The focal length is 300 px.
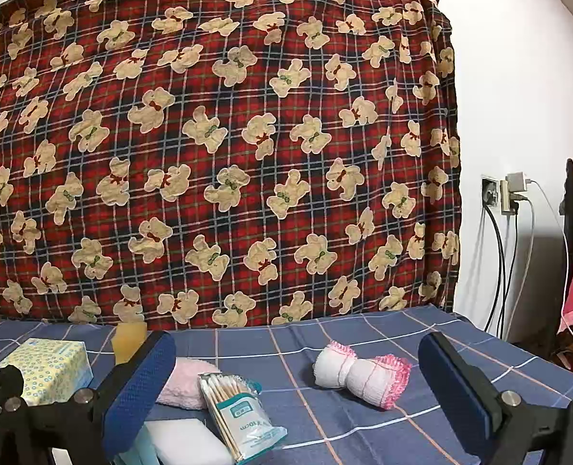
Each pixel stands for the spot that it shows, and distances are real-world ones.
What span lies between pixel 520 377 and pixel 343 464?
0.874ft

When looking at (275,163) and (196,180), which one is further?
(275,163)

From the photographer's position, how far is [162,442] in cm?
15.6

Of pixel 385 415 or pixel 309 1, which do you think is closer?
pixel 385 415

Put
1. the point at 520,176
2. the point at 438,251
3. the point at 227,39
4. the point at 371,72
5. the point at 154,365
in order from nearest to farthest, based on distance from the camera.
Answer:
1. the point at 154,365
2. the point at 227,39
3. the point at 371,72
4. the point at 438,251
5. the point at 520,176

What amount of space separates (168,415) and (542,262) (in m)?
1.04

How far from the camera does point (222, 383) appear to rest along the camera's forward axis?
0.25 metres

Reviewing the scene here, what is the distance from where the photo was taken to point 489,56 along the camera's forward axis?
2.047 ft

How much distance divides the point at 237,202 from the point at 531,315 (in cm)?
96.4

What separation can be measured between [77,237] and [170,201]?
176mm

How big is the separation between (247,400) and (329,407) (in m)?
0.10

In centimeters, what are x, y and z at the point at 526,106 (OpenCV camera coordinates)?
(78.4, -43.3, 66.3)

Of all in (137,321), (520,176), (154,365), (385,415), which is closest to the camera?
(154,365)

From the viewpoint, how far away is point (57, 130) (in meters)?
0.36

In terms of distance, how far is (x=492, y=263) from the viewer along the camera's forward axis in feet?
2.12

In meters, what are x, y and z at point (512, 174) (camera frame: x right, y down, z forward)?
(0.625, -0.172, 0.630)

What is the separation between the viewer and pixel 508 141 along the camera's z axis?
0.65m

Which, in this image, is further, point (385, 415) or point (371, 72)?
point (371, 72)

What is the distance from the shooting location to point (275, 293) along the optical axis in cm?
51.3

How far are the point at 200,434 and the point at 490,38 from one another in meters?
1.17

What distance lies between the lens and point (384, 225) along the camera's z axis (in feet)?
1.82

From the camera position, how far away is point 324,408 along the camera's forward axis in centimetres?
26.6

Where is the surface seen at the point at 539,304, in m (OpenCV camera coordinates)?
(0.849, 0.227, 0.693)
